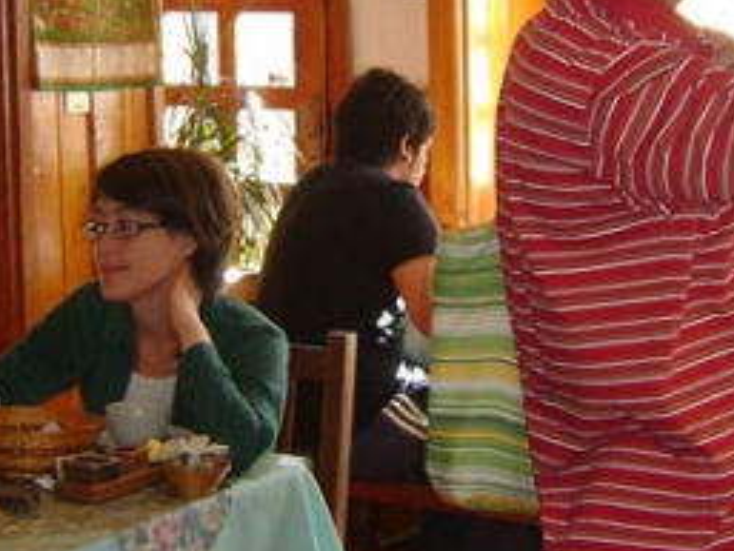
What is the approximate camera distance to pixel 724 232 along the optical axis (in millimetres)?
1834

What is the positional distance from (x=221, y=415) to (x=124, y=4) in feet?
8.32

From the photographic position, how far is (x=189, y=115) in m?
6.57

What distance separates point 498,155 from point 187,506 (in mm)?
982

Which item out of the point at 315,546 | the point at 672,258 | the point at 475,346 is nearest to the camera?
the point at 672,258

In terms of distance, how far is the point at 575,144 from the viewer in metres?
1.80

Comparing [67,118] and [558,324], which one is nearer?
[558,324]

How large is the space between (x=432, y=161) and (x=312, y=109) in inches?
19.4

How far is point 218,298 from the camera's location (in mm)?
3315

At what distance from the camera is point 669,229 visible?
5.92 feet

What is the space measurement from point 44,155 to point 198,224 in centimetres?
196

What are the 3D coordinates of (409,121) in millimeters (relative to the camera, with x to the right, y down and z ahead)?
(94, -342, 4539)

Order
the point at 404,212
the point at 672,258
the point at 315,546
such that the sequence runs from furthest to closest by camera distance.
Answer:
the point at 404,212
the point at 315,546
the point at 672,258

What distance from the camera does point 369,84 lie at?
455 centimetres

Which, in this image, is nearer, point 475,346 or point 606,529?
point 606,529

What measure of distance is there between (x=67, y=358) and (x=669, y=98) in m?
1.83

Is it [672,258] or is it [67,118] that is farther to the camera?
[67,118]

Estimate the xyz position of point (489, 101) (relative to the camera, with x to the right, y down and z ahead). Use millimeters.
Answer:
(415, -588, 6931)

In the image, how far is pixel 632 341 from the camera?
5.94 feet

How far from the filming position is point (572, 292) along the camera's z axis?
1843mm

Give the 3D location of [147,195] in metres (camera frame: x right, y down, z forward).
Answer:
(-0.35, -0.13, 3.24)

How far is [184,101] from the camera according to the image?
22.7 ft

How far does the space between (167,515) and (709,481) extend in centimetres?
107
